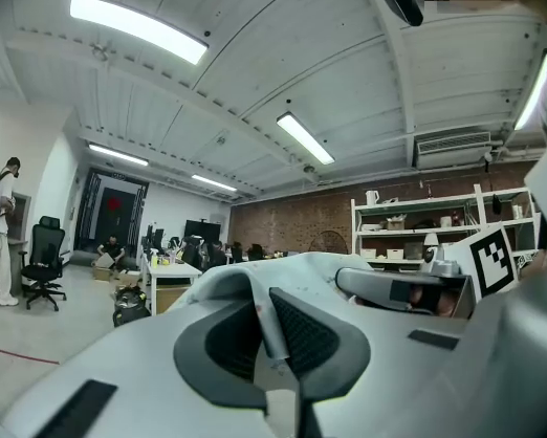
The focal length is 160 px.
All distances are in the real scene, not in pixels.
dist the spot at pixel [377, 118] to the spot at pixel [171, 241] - 5.34 m
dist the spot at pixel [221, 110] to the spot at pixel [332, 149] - 2.07 m
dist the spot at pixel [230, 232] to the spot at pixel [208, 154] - 3.47 m
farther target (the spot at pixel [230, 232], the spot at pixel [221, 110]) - the spot at pixel [230, 232]
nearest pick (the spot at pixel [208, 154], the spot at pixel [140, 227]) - the spot at pixel [208, 154]
